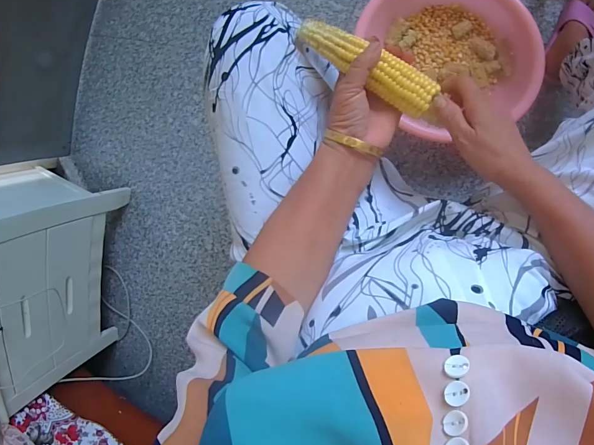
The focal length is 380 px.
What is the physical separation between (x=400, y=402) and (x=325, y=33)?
1.057 feet

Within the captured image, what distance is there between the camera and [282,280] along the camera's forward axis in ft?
1.016

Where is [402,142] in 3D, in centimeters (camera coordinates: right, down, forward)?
(19.9, -15.6, 70.9)

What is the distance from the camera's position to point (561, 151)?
31.3 cm

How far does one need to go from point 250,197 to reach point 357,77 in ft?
0.478

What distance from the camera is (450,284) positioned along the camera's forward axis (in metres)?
0.264

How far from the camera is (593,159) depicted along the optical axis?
28.1 cm

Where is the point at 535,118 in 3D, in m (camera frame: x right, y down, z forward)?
(0.450, -0.219, 0.622)

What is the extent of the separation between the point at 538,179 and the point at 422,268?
130 millimetres

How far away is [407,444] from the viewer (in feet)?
0.481

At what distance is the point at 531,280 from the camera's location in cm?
26.6

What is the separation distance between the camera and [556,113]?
1.988 ft

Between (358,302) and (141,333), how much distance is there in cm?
91.7

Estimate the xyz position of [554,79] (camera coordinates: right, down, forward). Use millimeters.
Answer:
(473, -295, 577)

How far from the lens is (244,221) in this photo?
1.197 feet

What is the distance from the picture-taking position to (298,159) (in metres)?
0.360

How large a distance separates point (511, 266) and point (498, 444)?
0.177m
